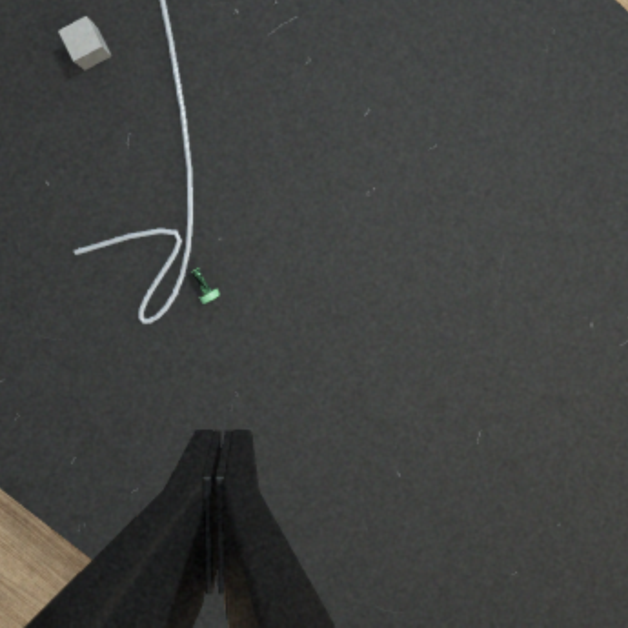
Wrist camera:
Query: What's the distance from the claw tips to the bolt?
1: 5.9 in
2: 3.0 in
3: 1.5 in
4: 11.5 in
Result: 4: 11.5 in
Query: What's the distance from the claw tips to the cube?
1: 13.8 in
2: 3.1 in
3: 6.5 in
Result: 1: 13.8 in
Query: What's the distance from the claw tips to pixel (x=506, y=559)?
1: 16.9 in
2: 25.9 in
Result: 1: 16.9 in
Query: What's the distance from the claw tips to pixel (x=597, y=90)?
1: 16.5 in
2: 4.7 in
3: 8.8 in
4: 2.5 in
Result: 1: 16.5 in
